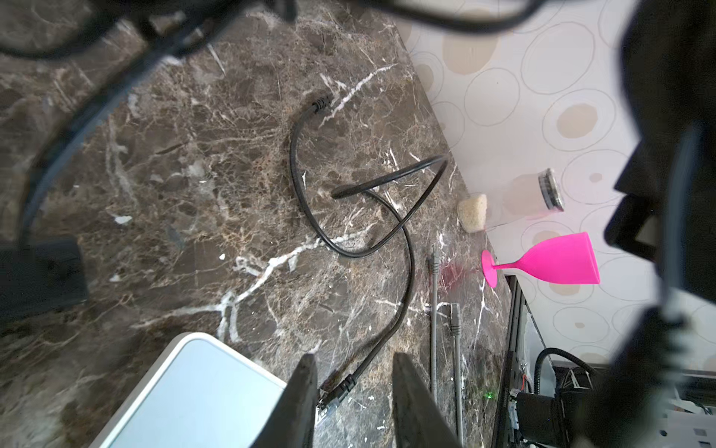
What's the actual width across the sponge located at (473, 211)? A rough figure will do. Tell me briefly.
Looks like 5 cm.

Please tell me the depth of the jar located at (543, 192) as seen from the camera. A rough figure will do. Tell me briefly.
About 40 cm from the camera.

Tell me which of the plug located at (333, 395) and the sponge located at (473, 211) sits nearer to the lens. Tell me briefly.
The plug, by the look of it.

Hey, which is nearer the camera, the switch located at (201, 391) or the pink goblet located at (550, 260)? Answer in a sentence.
That would be the switch.

